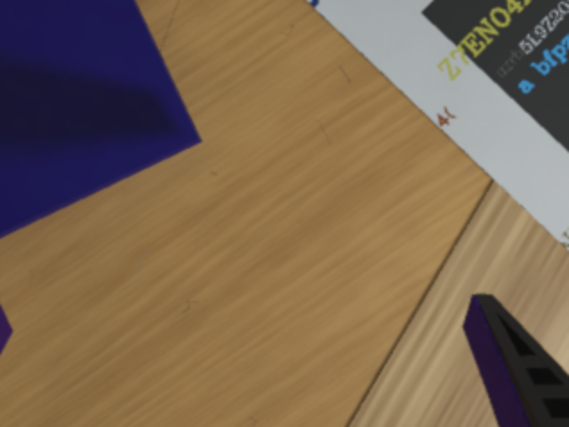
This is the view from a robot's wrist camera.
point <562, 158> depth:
17.6 cm
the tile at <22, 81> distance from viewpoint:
17.2 cm
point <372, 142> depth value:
17.9 cm
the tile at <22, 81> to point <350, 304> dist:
14.0 cm
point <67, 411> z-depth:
18.2 cm
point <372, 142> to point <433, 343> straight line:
7.5 cm
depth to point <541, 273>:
17.7 cm
